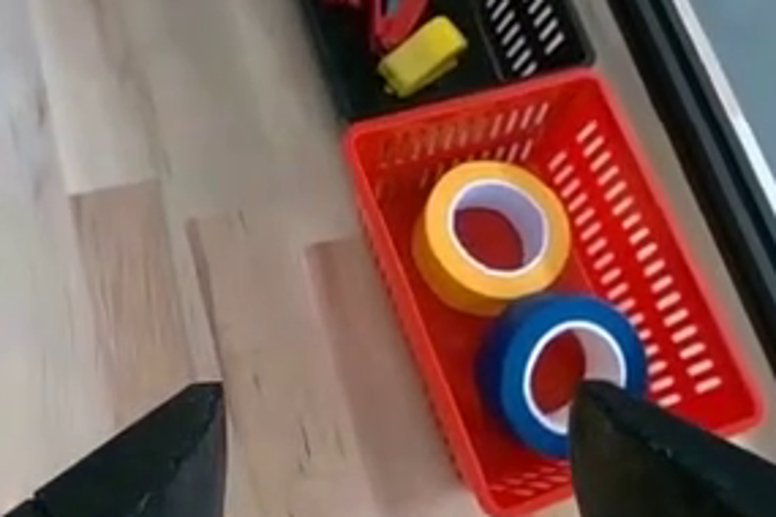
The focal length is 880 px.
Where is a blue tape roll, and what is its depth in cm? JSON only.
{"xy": [543, 317], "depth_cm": 32.9}
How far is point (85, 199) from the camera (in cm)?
37.3
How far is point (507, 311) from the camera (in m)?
0.34
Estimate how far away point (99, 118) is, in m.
0.39
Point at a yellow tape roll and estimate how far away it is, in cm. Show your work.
Location: (494, 186)
Edge pixels: (491, 161), (491, 314)
Size in the image = 314 − 161 = 153 px
Real size ≈ 6.4 cm
Depth = focal length × real size ÷ size in the image = 880 × 6.4 ÷ 153 = 36.8 cm
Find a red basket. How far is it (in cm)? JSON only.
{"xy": [543, 123], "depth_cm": 37.7}
